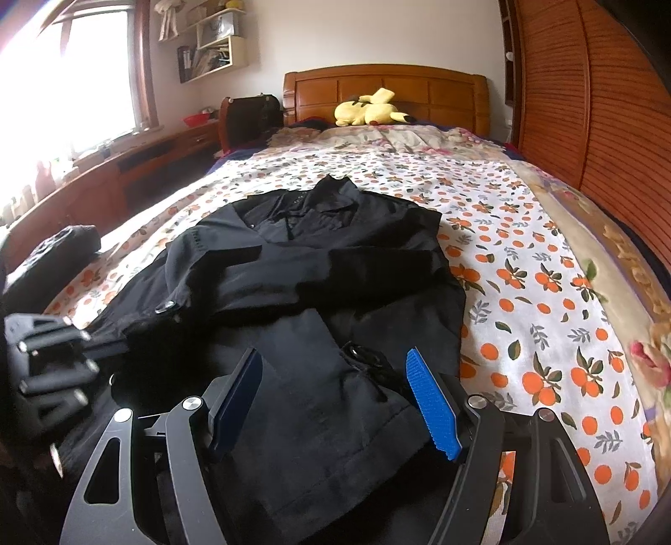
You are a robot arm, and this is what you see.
Depth estimate for the large dark coat near (319, 273), please. Measure in centimetres.
It's about 25.3 cm away.
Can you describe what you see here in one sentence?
A black garment is spread out on a bed with fruit-patterned bedding, with gripper jaws in the foreground, a yellow plush toy by the headboard and a bright window on the left.
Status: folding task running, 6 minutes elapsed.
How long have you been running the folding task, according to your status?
6 minutes
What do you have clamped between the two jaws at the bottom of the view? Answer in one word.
Nothing
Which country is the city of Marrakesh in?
Morocco
I'd like the distance from the camera to the yellow plush toy near (369, 111). Measure in centimetres.
131.4 cm or so.
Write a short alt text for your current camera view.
Robot gripper over a black garment lying on a bed in a bedroom.
What's the 3D distance the yellow plush toy near (369, 111) to the large dark coat near (319, 273) in centimetres?
Somewhere around 151.4 cm.
